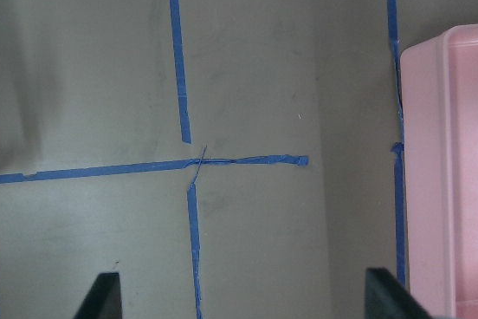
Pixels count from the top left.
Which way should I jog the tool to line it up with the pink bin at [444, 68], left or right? Right, no doubt.
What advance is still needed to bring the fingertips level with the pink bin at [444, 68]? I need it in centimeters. Approximately 19.8 cm.
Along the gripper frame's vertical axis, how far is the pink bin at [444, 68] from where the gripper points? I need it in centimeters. It's 9.8 cm up.
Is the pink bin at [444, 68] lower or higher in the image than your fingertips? The pink bin at [444, 68] is higher in the image.
